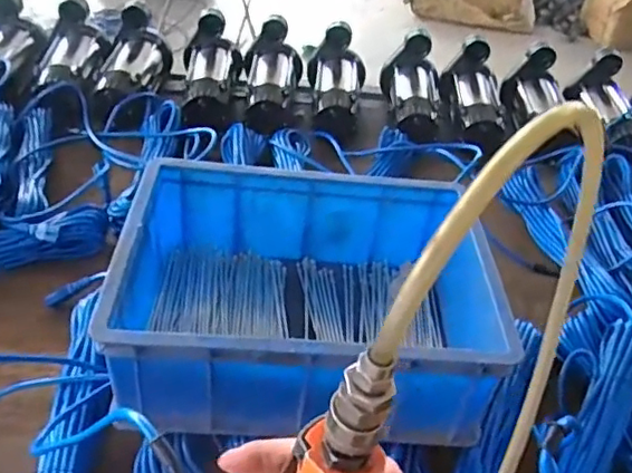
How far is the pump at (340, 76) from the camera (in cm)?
126.4
